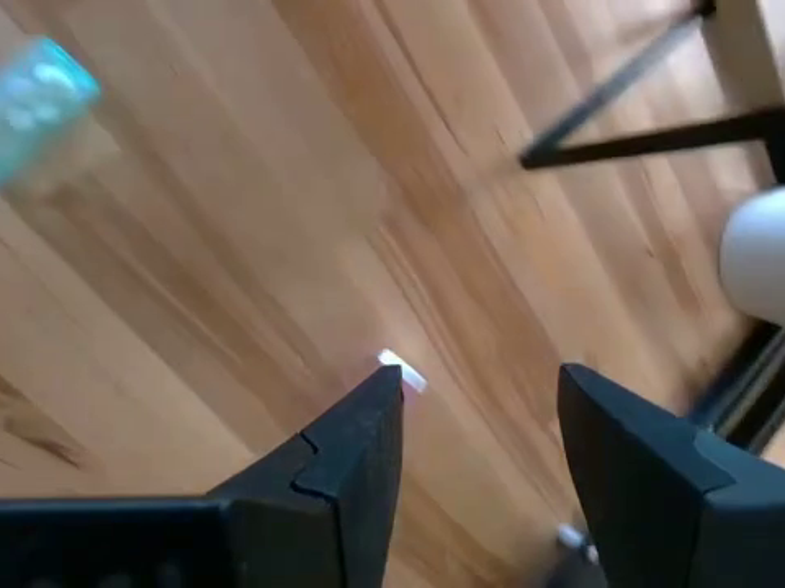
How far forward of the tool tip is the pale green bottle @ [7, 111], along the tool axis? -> To be level with the pale green bottle @ [7, 111], the gripper must still advance 10.7 cm.
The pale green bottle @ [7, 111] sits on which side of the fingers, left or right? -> With respect to the fingers, the pale green bottle @ [7, 111] is located on the left.
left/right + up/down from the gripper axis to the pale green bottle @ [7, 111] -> Aligning the claw with the pale green bottle @ [7, 111] in the gripper frame takes 16.8 cm left and 5.1 cm up.
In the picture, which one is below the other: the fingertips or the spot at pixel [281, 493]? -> The spot at pixel [281, 493] appears below the fingertips in the picture.
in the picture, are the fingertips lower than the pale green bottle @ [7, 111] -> Yes.
